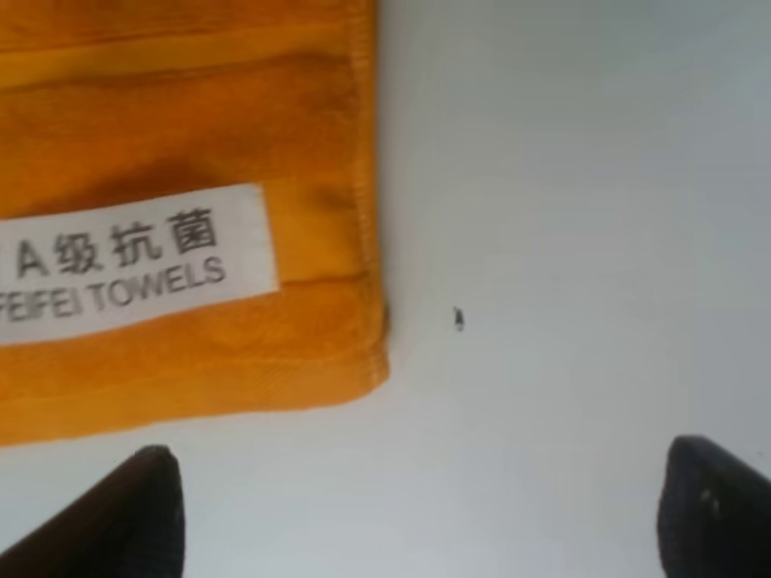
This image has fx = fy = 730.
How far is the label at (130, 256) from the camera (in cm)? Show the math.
True span ≈ 3.0 cm
Edges: (123, 204), (140, 321)
Span in pixels = √((140 - 123)² + (321 - 204)²) = 118 px
Distance = focal length · true span / span in pixels = 730 · 3.0 / 118 = 18.6 cm
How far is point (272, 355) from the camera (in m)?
0.194
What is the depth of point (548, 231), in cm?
19.7
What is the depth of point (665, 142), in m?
0.192
